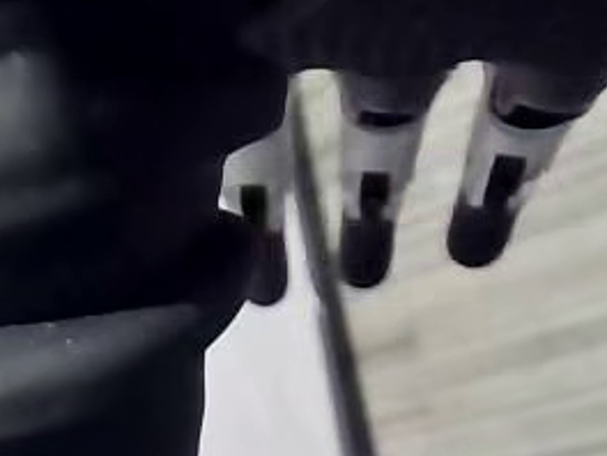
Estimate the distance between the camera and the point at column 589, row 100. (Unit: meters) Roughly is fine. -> ~0.13 m
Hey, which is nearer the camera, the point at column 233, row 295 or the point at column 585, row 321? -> The point at column 233, row 295
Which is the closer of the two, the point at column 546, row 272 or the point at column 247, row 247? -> The point at column 247, row 247
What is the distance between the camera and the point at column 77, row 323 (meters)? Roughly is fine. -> ~0.06 m
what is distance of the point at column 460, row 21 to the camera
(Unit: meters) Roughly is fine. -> ~0.07 m
